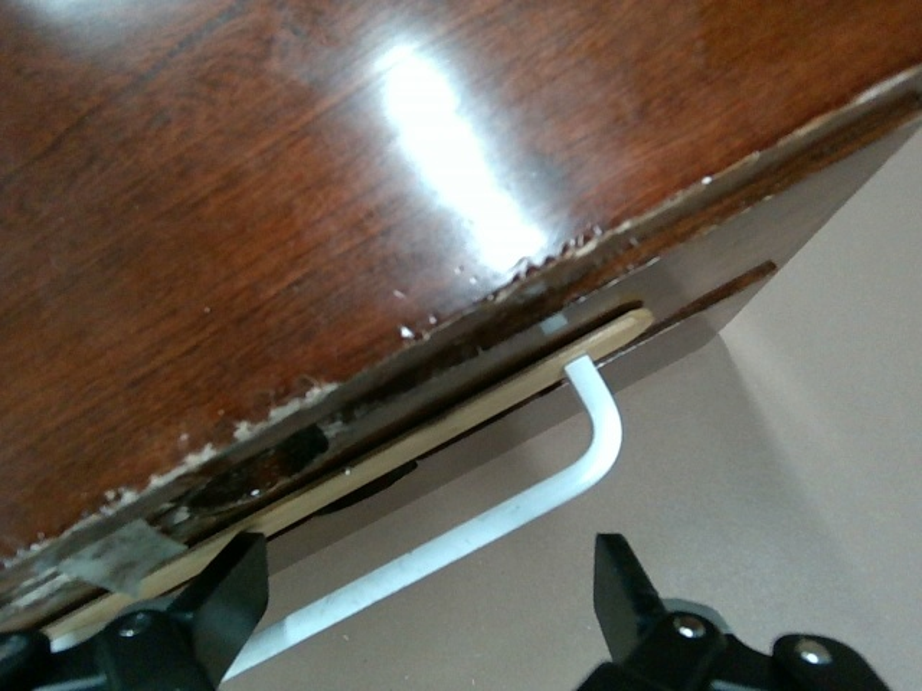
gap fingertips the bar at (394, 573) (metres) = 0.024
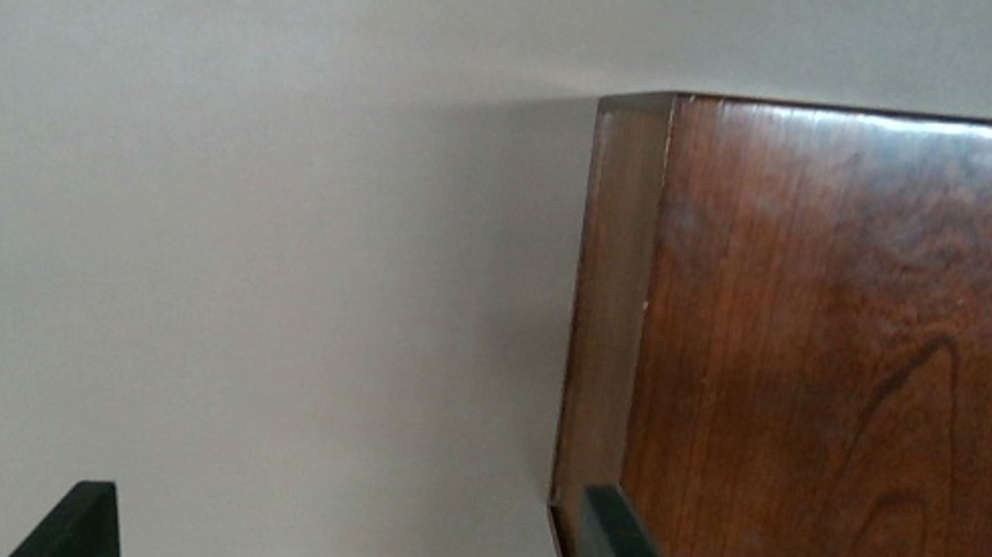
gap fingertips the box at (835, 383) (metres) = 0.352
